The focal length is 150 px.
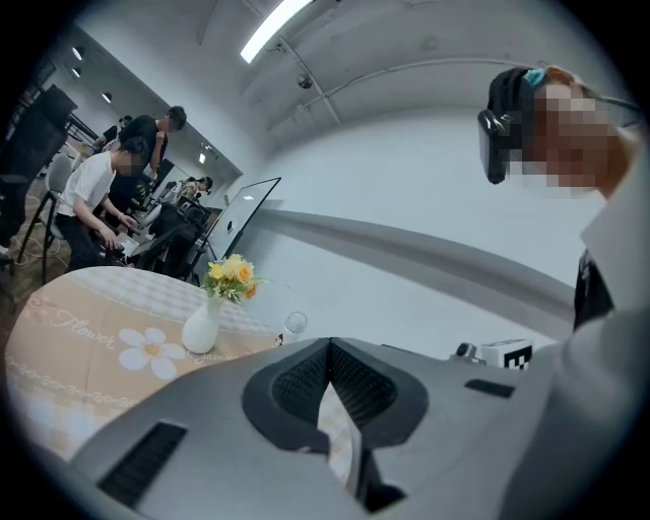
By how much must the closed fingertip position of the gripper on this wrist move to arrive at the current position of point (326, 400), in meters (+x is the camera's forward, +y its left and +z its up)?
(0.318, 0.009, -0.447)

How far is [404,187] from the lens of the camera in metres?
0.698

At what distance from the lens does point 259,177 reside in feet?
7.633

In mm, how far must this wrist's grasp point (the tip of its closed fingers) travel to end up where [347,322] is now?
652

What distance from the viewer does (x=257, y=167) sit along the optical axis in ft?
8.565

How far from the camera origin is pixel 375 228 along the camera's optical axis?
0.730 m

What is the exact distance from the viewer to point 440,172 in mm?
624

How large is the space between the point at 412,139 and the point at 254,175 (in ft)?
9.268

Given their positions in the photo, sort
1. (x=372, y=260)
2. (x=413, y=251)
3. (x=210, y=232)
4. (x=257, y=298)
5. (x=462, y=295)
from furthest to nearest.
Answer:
(x=210, y=232), (x=257, y=298), (x=372, y=260), (x=413, y=251), (x=462, y=295)

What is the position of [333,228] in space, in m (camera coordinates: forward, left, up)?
(1.005, -0.045, 0.208)

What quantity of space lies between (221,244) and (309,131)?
87.04 inches

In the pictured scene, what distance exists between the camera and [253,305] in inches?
44.34

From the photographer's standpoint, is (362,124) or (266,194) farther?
(362,124)

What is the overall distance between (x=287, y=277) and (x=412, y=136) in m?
1.388

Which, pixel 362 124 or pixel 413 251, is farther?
pixel 362 124

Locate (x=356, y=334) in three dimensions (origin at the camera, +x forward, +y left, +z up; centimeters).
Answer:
(65.4, -13.8, -34.6)

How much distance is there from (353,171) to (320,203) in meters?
0.342

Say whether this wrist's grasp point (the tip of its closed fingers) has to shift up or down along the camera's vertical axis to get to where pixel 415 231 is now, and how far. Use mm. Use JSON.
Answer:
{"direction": "up", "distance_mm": 169}

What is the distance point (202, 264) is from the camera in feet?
7.649

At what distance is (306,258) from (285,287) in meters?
0.247

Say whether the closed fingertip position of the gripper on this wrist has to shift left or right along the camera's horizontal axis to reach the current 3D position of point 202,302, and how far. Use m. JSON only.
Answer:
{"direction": "left", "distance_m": 0.593}

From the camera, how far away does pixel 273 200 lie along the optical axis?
1.444 meters

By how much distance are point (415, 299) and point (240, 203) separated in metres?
1.840

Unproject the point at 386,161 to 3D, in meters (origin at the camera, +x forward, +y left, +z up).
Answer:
(0.863, -0.386, 0.633)

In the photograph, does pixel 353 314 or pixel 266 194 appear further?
pixel 266 194

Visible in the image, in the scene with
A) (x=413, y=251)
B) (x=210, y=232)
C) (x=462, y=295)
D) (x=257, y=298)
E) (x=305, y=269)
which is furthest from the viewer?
(x=210, y=232)

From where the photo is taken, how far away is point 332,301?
2.626 feet
